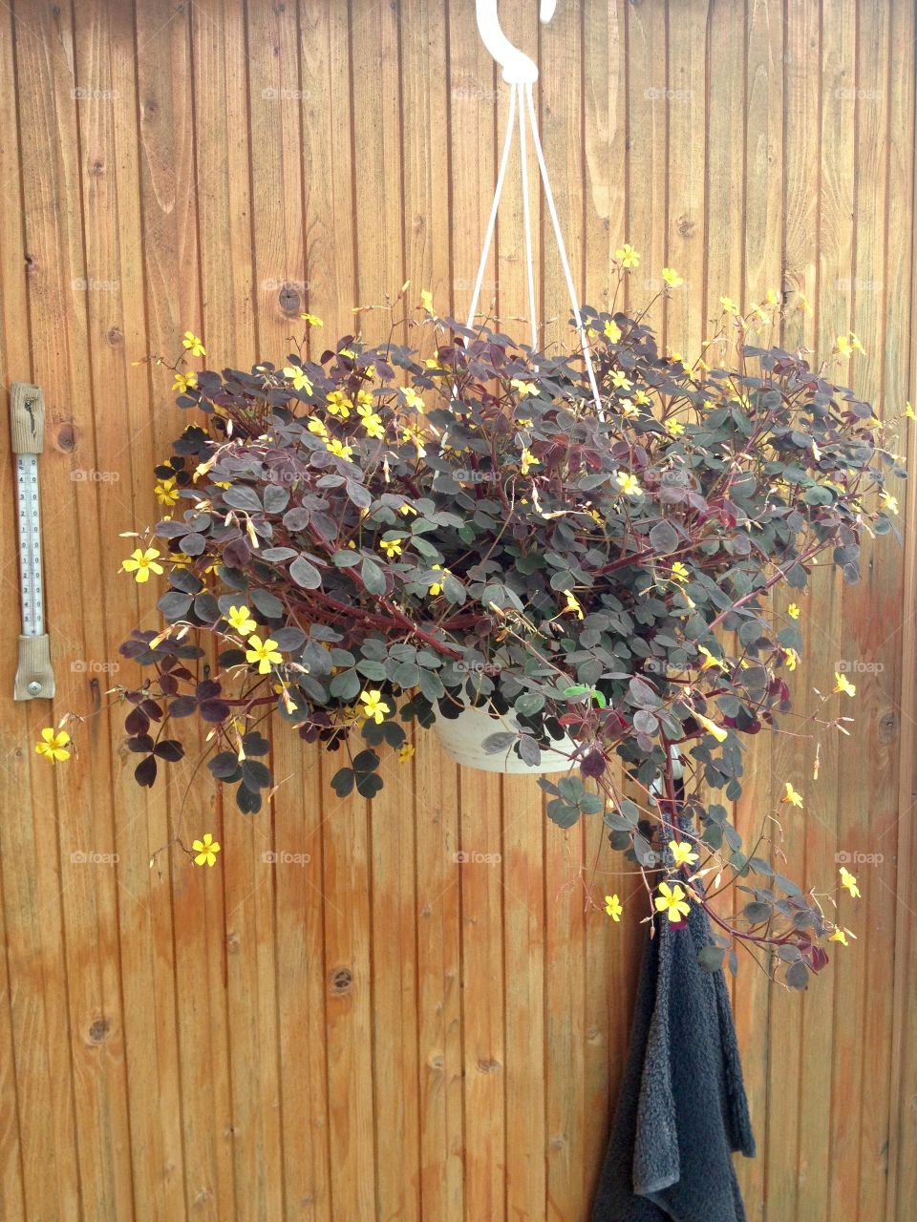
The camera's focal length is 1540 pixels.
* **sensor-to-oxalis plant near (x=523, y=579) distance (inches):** 37.5
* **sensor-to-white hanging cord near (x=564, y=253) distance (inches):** 41.7
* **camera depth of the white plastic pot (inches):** 37.5
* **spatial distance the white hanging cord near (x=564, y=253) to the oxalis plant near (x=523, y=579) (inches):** 10.0
